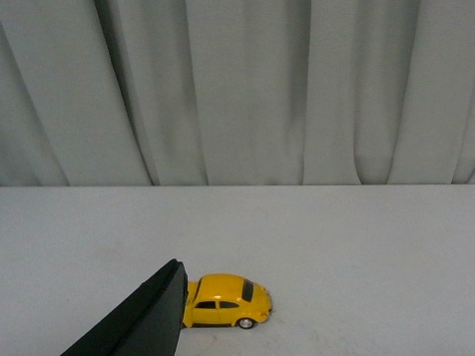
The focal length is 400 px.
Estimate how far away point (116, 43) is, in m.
0.513
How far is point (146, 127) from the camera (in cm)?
56.6
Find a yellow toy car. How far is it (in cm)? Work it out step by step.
Location: (230, 301)
Edges: (226, 326), (227, 274)
Apparent span = √((227 - 226)² + (326 - 274)²) = 52 px
Real span ≈ 5.0 cm
Depth = focal length · real span / apparent span = 400 · 5.0 / 52 = 38.5 cm
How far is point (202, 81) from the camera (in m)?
0.516
